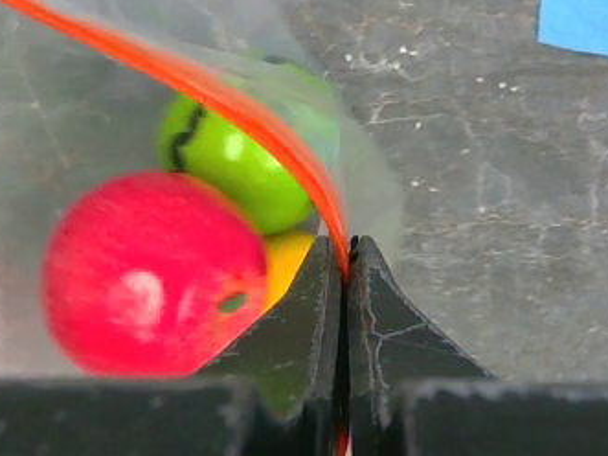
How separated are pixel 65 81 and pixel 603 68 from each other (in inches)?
11.83

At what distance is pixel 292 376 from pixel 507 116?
0.34 meters

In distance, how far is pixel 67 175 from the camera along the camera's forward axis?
0.37 meters

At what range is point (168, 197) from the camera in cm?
28.0

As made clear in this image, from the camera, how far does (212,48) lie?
0.38 metres

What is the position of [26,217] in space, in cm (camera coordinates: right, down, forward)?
(-13.7, -0.6, 36.6)

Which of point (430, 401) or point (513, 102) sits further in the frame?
point (513, 102)

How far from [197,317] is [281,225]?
0.05 metres

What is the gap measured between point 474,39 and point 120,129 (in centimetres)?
20.1

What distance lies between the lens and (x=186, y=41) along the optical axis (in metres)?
0.38

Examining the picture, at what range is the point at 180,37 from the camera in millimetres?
376

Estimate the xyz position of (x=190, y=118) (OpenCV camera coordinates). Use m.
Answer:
(-0.047, -0.046, 0.299)

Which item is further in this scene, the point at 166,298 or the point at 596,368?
the point at 596,368

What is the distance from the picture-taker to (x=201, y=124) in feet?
0.97

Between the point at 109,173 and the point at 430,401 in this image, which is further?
the point at 109,173

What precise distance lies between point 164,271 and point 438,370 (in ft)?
0.65

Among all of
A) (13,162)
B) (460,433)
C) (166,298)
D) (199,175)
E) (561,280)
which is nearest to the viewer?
(460,433)

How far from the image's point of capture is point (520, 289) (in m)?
0.39

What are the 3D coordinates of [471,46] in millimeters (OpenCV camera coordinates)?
(95, -103, 396)

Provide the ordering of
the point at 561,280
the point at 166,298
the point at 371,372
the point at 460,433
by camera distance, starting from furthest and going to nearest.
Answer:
1. the point at 561,280
2. the point at 166,298
3. the point at 371,372
4. the point at 460,433

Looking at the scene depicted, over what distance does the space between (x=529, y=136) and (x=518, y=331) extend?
109mm

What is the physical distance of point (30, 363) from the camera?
364 mm

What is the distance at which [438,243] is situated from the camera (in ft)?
1.28
